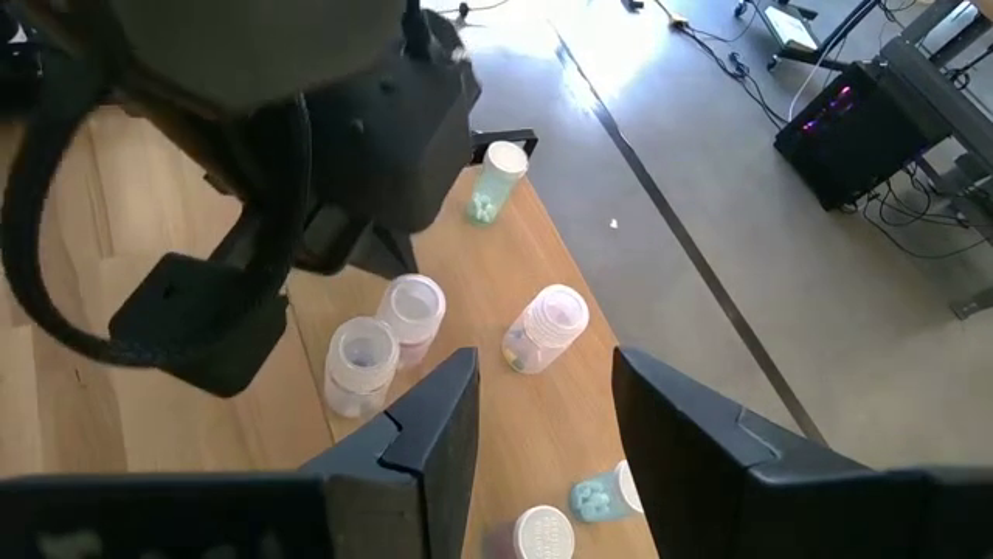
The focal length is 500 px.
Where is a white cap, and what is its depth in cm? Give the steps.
Position in the image: (543, 528)
Edge pixels: (514, 531), (571, 531)
Apparent size = 571 - 514 = 57 px
Actual size ≈ 2.5 cm
Depth = focal length * actual size / apparent size = 500 * 2.5 / 57 = 21.9 cm
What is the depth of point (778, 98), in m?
2.821
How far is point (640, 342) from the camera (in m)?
1.656
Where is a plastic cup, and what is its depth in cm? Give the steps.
Position in the image: (411, 305)
Edge pixels: (380, 306), (434, 333)
Apparent size = sqrt((434 - 380)^2 + (333 - 306)^2) = 60 px
Actual size ≈ 3.1 cm
Depth = focal length * actual size / apparent size = 500 * 3.1 / 60 = 25.8 cm
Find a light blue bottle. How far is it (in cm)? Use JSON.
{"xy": [605, 499], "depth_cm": 25.3}
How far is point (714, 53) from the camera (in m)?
2.857
